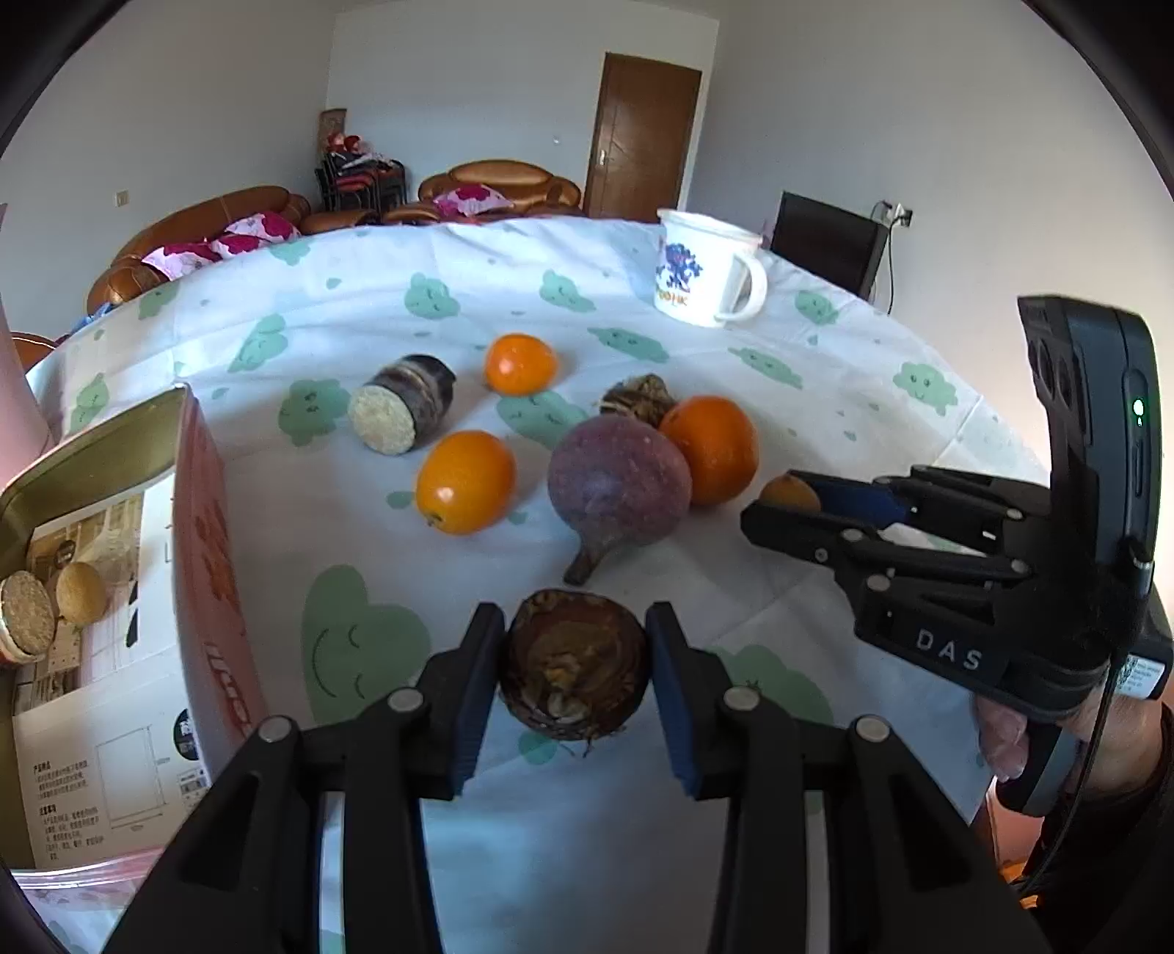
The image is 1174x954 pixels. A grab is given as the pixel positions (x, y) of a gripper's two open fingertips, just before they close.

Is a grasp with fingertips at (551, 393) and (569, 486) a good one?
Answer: No

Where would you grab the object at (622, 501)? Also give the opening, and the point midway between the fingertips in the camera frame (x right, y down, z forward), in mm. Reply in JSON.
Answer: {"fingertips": [[519, 483], [708, 531]], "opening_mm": 72, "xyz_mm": [15, 2, 164]}

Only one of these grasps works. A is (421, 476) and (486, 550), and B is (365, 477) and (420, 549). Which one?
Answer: A

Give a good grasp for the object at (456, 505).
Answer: [[412, 465], [497, 567]]

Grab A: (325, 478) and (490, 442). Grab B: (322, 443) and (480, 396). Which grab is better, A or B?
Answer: B

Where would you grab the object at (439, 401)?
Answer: [[329, 429], [477, 407]]

